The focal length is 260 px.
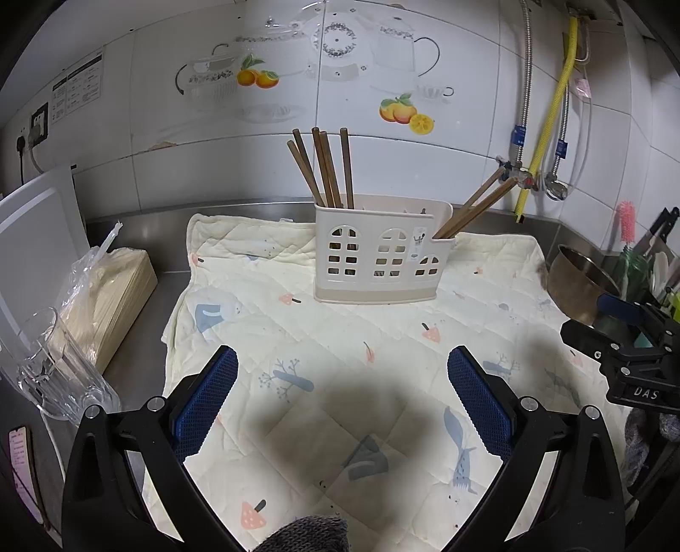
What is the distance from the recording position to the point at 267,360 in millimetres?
280

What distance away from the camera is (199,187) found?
14.83 inches

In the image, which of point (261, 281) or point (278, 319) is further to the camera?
point (261, 281)

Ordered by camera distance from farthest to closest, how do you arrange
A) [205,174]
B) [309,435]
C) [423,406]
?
[205,174] → [423,406] → [309,435]

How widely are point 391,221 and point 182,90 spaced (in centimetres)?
38.4

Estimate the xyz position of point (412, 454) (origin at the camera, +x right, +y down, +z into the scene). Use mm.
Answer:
(65, 168, 195)

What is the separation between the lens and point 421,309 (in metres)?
0.37

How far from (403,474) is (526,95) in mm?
602

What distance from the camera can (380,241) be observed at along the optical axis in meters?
0.32

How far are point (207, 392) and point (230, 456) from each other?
16.6cm

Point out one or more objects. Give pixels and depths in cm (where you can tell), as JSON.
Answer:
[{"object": "steel pot", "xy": [582, 285]}, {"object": "quilted cloth", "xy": [340, 348], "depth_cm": 30.6}, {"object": "cream plastic utensil holder", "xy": [378, 255], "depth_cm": 33.5}, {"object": "clear glass", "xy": [51, 361]}, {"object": "white board", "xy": [38, 238]}]

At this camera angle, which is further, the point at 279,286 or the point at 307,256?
the point at 307,256

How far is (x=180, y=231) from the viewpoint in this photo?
38.1 centimetres

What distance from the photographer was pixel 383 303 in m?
0.38

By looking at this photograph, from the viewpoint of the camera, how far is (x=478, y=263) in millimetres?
483

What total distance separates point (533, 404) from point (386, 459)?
0.601 feet

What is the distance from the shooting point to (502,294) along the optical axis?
1.378 feet

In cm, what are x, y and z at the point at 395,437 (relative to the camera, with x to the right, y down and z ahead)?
(5.1, 15.7, 21.2)
